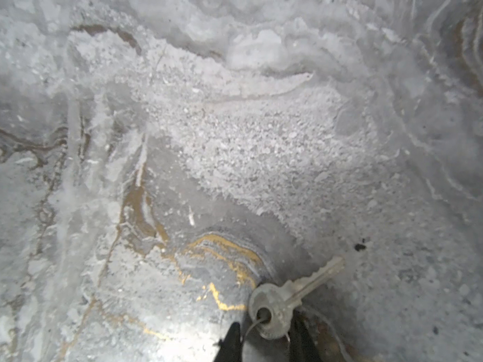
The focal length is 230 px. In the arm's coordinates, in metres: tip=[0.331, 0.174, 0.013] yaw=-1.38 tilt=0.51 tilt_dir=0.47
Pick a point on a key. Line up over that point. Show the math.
Key: at (292, 291)
Spot straight below the gripper: (266, 329)
Gap right in the picture ≈ 0.011 m
Gap up in the picture ≈ 0.015 m
Picture right, in the arm's axes = (cos(yaw), sin(yaw)) = (cos(-1.38), sin(-1.38)) = (0.190, -0.982)
Picture up, in the arm's axes = (-sin(yaw), cos(yaw)) = (0.982, 0.190)
Move = gap right × picture right + gap up × picture up = 0.011 × (0.190, -0.982) + 0.015 × (0.982, 0.190) = (0.017, -0.008) m
New position = tip + move = (0.331, 0.174) + (0.017, -0.008) = (0.348, 0.166) m
Length of the move = √(0.017² + (-0.008)²) = 0.019 m
Lined up already (within 0.02 m)? 0.019 < 0.02, so yes
